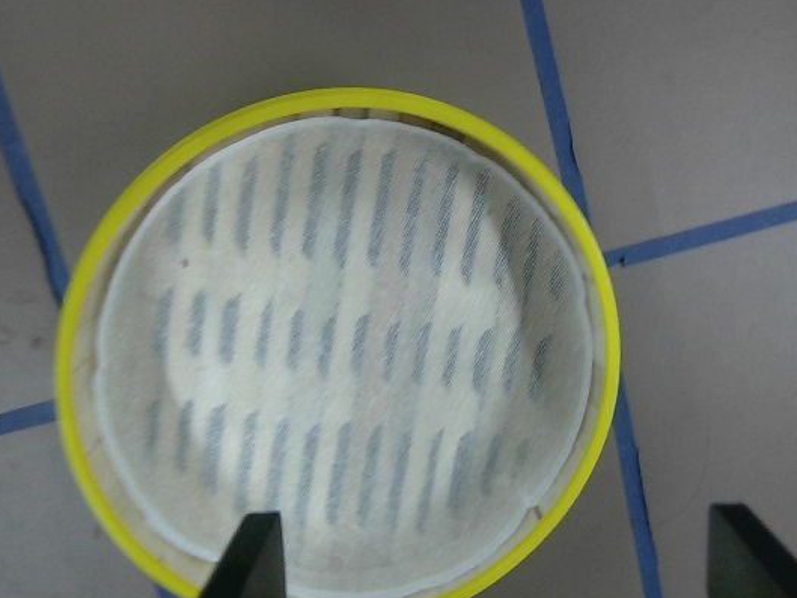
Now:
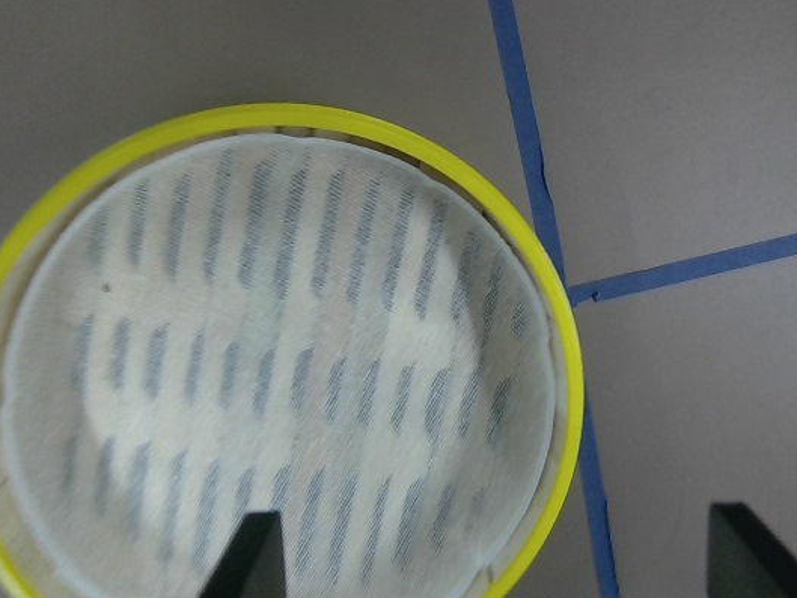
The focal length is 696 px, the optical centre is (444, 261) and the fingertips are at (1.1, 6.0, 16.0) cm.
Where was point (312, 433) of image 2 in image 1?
[371, 391]
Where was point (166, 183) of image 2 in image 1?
[237, 165]
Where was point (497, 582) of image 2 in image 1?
[545, 519]
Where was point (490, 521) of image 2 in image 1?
[535, 467]
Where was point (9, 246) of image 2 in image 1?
[105, 227]
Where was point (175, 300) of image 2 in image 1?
[246, 273]
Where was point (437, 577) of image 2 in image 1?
[489, 519]
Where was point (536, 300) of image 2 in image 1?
[572, 262]
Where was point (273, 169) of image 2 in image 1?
[332, 150]
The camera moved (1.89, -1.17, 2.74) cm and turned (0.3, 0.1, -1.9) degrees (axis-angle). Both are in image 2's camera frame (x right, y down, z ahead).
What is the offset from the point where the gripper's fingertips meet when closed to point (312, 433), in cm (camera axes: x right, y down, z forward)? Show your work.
Match in image 1: (371, 391)
Lens distortion: small
With the camera's turn undone = (371, 391) rotated by (-0.3, -0.1, 1.9) degrees = (365, 392)
Shift in x = 365 − 312 = 53 px
Pixels from centre = 365 − 444 = -79 px
Depth = (focal length × move right − pixels from centre × move ahead) ÷ shift = (696 × 1.89 − (-79) × 2.74) ÷ 53 = (1315.44 − (-216.46)) ÷ 53 = 1531.9 ÷ 53 = 28.9 cm
Right of the camera = (x − centre x) × depth ÷ focal length = (312 − 444) × 28.9 ÷ 696 = -5.5 cm
Down from the camera = (y − centre y) × depth ÷ focal length = (433 − 261) × 28.9 ÷ 696 = 7.1 cm
Offset = (right, down, depth) − fingertips = (-5.5, 7.1, 28.9) − (1.1, 6.0, 16.0) = (-6.6, 1.1, 12.9) cm
Would the fingertips close on that exact spot? no
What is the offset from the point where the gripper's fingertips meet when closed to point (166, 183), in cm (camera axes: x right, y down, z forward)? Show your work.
Match in image 1: (237, 165)
Lens distortion: small
With the camera's turn undone = (237, 165) rotated by (-0.3, -0.1, 1.9) degrees = (239, 162)
Shift in x = 239 − 166 = 73 px
Pixels from centre = 239 − 444 = -205 px
Depth = (focal length × move right − pixels from centre × move ahead) ÷ shift = (696 × 1.89 − (-205) × 2.74) ÷ 73 = (1315.44 − (-561.7)) ÷ 73 = 1877.14 ÷ 73 = 25.7 cm
Right of the camera = (x − centre x) × depth ÷ focal length = (166 − 444) × 25.7 ÷ 696 = -10.3 cm
Down from the camera = (y − centre y) × depth ÷ focal length = (183 − 261) × 25.7 ÷ 696 = -2.9 cm
Offset = (right, down, depth) − fingertips = (-10.3, -2.9, 25.7) − (1.1, 6.0, 16.0) = (-11.4, -8.9, 9.7) cm
Would the fingertips close on that exact spot? no
